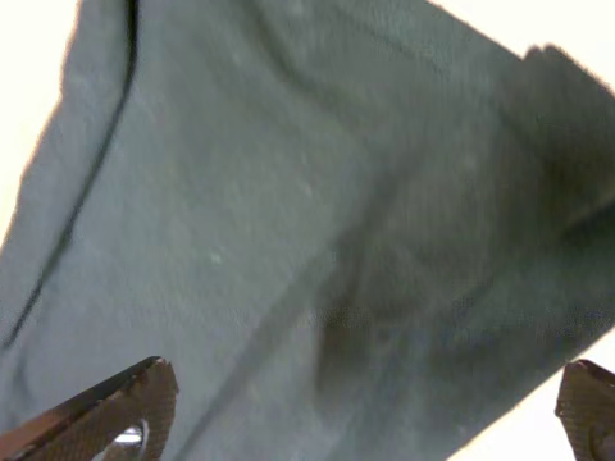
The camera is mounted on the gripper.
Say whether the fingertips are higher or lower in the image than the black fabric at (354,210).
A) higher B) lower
B) lower

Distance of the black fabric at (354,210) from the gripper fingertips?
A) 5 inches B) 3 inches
B) 3 inches

